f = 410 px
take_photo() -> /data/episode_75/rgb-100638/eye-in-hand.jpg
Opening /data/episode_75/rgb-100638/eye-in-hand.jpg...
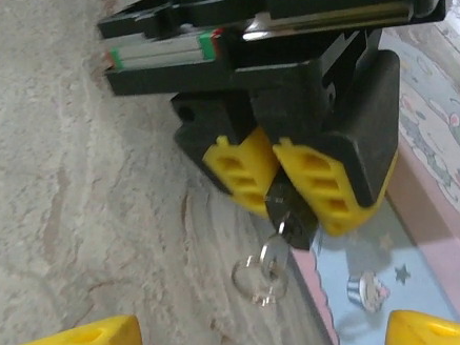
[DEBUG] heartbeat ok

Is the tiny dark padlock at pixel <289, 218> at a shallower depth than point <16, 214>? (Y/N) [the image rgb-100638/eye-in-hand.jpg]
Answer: Y
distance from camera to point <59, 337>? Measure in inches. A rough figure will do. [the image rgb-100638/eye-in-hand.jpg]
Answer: About 3 in
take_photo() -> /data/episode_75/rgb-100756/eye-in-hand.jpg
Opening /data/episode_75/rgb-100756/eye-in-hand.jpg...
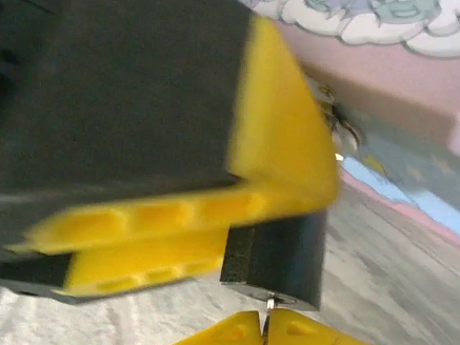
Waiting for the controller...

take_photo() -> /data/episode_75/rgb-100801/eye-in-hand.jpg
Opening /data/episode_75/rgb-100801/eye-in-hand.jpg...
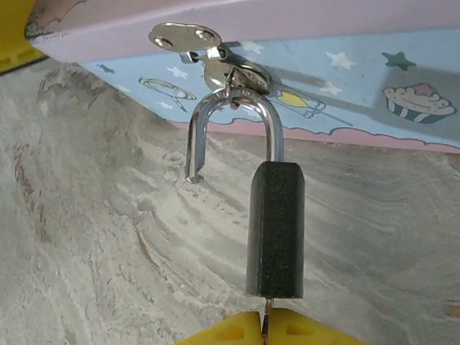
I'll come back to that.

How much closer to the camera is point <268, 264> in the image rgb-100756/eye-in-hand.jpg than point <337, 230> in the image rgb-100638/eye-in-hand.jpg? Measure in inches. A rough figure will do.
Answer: 3 in
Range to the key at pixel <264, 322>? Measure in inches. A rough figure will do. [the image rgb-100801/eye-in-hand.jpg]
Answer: About 3 in
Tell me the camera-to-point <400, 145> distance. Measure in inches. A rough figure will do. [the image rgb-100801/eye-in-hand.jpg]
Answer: About 5 in
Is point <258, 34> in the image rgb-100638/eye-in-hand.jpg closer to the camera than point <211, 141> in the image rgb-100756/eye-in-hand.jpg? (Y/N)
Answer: N
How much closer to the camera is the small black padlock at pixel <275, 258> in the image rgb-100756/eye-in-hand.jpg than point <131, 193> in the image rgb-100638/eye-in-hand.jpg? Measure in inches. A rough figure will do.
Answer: 4 in
